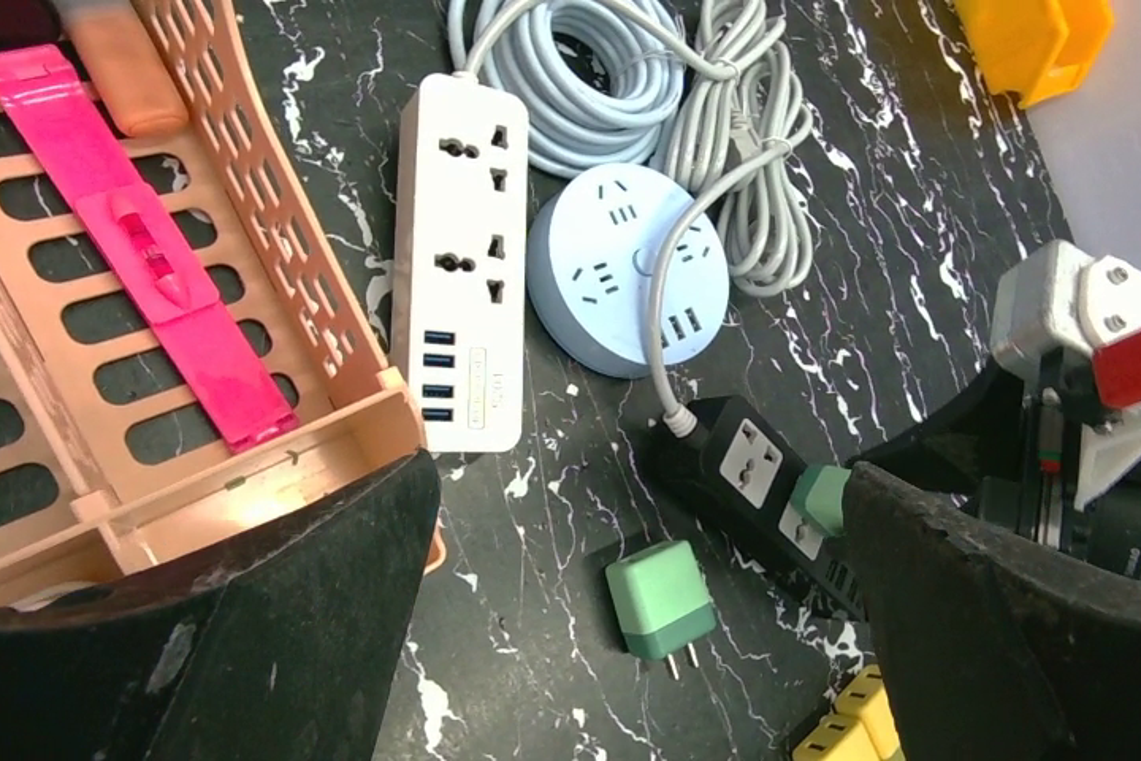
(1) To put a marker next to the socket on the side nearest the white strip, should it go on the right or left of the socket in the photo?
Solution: Left
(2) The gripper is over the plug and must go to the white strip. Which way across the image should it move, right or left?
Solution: Left
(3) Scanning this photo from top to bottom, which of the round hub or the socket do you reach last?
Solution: The socket
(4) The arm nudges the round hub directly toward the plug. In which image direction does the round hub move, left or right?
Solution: Right
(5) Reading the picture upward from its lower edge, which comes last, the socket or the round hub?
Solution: The round hub
